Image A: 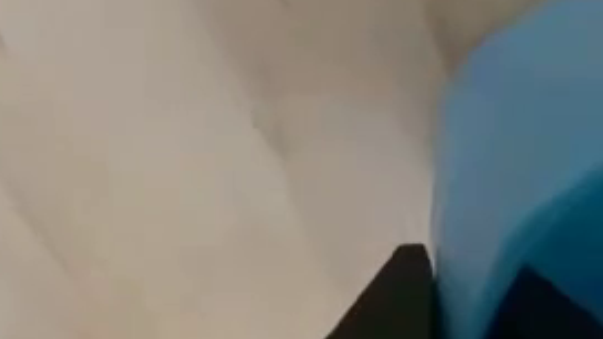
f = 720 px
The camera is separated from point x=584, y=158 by 0.076 metres.
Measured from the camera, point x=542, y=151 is 0.087 metres away.
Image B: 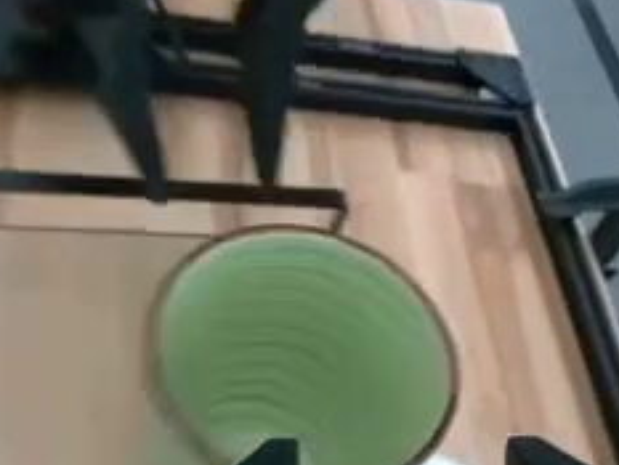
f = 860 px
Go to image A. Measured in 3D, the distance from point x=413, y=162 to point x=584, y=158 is 0.095 metres.
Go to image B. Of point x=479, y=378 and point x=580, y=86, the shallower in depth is point x=479, y=378.
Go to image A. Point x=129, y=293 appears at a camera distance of 0.195 metres.
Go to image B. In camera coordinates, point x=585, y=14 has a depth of 2.561 metres.
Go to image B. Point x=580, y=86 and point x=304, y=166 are 1.850 metres apart.
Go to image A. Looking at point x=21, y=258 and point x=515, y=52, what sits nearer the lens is point x=515, y=52.
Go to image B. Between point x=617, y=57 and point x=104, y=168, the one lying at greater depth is point x=617, y=57.
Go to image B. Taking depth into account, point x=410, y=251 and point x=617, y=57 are 2.055 metres apart.
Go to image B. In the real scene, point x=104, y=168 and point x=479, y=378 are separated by 0.289 metres, point to point.
